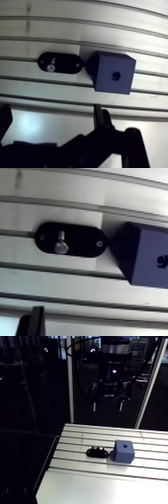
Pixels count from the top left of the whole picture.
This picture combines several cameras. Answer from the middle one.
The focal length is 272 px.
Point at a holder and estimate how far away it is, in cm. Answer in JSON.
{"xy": [85, 241], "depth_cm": 38.4}
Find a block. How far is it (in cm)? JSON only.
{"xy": [147, 269], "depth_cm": 33.9}
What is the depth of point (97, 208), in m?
0.39
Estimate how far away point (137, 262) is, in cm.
33.5
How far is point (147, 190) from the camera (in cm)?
37.1
